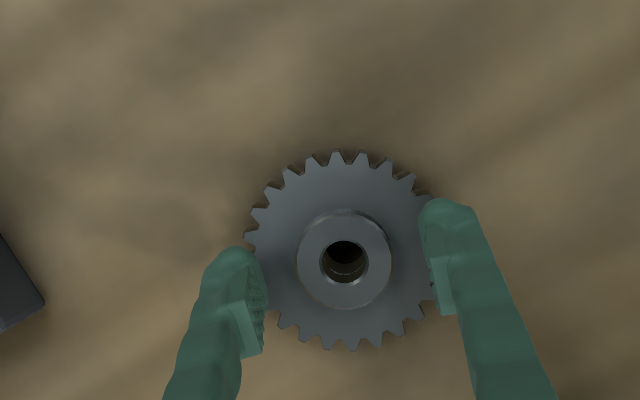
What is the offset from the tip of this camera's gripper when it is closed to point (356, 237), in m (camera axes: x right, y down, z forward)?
(0.006, -0.007, 0.003)

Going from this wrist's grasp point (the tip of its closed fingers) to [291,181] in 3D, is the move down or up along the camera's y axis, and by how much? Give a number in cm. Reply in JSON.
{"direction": "up", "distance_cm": 2.7}

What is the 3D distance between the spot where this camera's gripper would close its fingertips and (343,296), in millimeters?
16

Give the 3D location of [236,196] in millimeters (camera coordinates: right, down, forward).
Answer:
(-35, -1, 205)

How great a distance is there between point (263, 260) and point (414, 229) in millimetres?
59

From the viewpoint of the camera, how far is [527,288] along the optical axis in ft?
0.665

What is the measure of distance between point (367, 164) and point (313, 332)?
69 mm

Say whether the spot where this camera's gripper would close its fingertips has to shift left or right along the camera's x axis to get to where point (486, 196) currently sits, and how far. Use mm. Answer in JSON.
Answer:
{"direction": "right", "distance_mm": 59}

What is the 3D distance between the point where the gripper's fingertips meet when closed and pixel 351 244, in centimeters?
3.3

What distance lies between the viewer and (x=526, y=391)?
0.260ft

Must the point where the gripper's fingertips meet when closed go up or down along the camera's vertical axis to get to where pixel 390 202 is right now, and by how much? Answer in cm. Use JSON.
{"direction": "up", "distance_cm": 1.9}

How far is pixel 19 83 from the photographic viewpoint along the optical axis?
0.204m

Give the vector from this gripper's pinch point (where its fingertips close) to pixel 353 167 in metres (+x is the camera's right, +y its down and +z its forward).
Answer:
(0.005, -0.032, 0.012)

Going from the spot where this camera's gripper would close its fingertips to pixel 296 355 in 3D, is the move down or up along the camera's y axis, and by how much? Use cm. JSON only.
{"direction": "down", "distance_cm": 4.7}

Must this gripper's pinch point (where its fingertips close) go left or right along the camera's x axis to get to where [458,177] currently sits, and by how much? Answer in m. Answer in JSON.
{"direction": "right", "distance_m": 0.048}

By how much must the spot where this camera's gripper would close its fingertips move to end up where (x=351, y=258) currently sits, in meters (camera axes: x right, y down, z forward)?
(0.006, 0.004, 0.033)

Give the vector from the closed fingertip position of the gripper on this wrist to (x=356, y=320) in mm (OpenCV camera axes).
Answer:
(7, 27, 20)

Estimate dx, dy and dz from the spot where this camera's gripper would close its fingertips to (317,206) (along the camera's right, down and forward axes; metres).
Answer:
(-0.008, -0.018, 0.015)

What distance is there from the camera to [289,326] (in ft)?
0.641

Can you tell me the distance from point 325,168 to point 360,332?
6.6 centimetres
